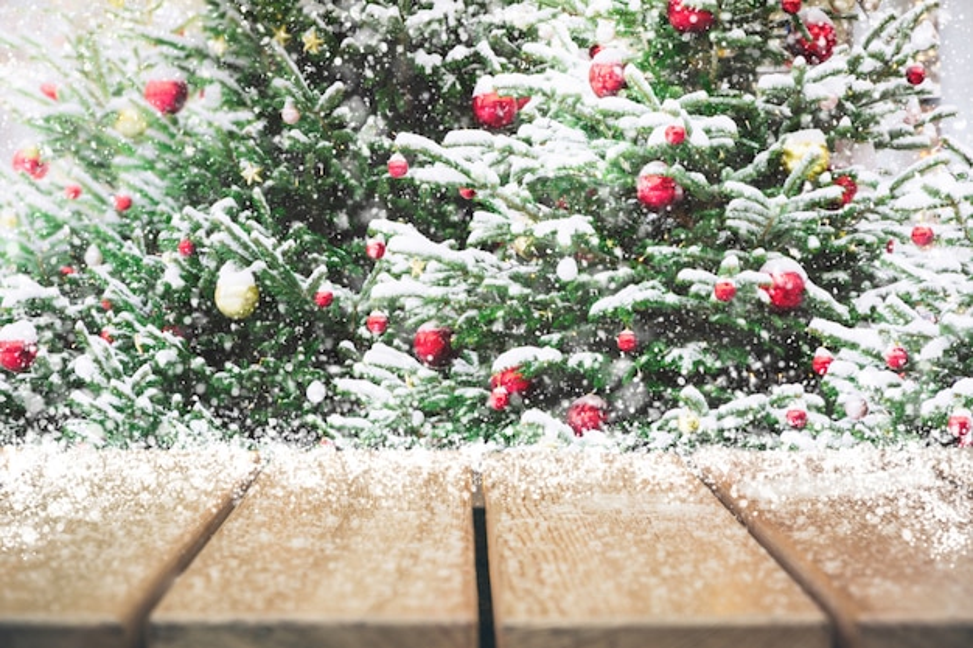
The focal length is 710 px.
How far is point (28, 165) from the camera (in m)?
2.523
